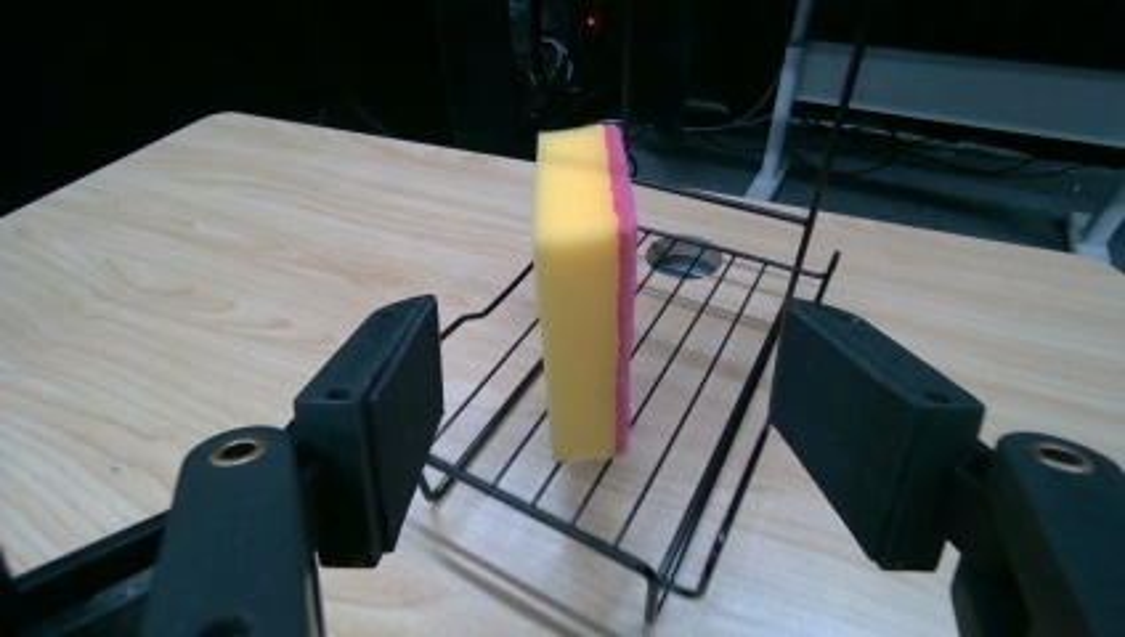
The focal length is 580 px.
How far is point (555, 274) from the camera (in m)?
0.17
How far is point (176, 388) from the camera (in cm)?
32.6
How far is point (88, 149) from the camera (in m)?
1.11
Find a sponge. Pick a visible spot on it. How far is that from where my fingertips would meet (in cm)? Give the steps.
Where the fingertips would meet: at (607, 351), depth ~ 11.2 cm
Sponge: at (585, 195), depth ~ 17.5 cm
Ahead = object depth - fingertip depth = 17.5 - 11.2 = 6.3 cm
Right of the fingertips ~ -0.2 cm
Down from the fingertips ~ -4.4 cm
Straight-line distance = sqrt(ahead**2 + right**2 + down**2) = sqrt(6.3**2 + (-0.2)**2 + (-4.4)**2) = 7.7 cm
